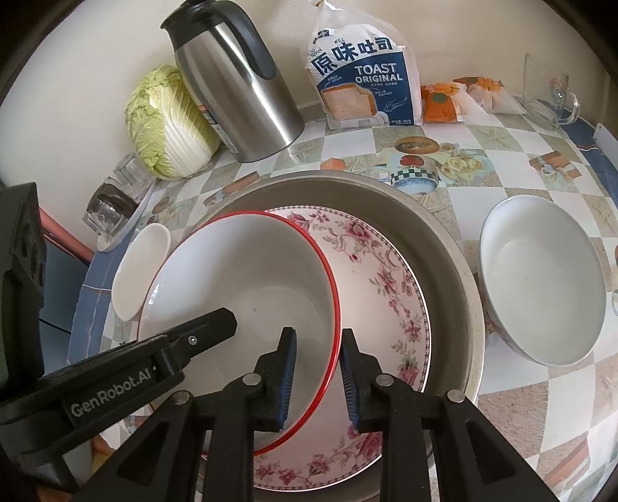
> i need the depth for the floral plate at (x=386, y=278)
0.134 m.
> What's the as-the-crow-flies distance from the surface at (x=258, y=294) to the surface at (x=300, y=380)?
0.060 m.
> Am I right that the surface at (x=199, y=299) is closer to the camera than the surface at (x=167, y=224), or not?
Yes.
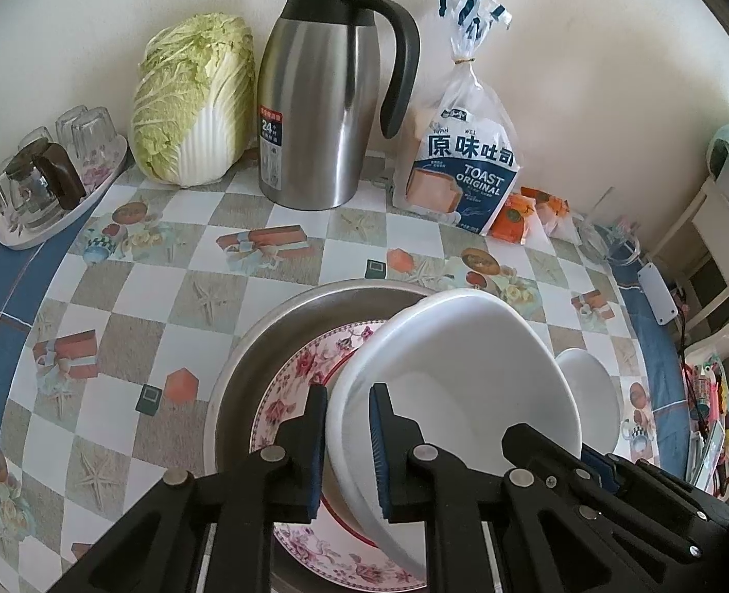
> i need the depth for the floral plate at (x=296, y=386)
0.192 m.
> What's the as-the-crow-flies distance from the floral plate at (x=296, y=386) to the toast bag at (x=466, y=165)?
0.274 m.
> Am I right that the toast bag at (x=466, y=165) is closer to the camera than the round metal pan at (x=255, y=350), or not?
No.
